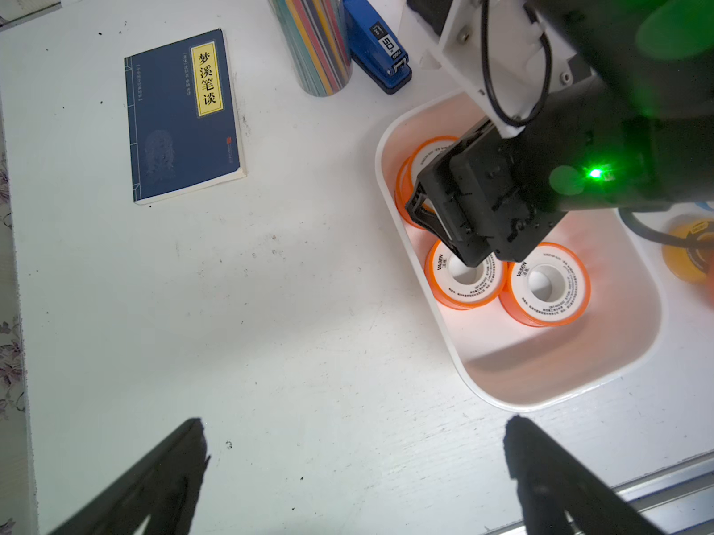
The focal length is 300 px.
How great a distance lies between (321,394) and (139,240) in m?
0.26

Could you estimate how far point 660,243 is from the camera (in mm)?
275

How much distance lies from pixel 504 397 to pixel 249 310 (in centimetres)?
24.3

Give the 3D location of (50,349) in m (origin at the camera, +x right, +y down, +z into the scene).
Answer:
(-0.326, 0.082, 0.329)

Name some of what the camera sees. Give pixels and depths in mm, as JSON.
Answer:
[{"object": "spools", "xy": [544, 282], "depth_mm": 281}]

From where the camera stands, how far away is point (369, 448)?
27.7cm

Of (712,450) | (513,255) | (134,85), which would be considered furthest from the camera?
(134,85)

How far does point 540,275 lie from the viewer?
28.2 centimetres

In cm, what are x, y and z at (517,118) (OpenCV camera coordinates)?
(7.5, -6.5, 13.7)

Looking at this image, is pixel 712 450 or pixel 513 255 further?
pixel 712 450

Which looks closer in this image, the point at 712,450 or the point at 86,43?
the point at 712,450

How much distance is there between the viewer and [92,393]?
12.42 inches

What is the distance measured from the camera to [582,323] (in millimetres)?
271

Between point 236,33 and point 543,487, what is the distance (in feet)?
1.59

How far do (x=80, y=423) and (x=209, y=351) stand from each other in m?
0.15

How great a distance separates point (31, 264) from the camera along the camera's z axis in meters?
0.35

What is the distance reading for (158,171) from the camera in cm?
34.6

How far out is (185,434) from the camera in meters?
0.09
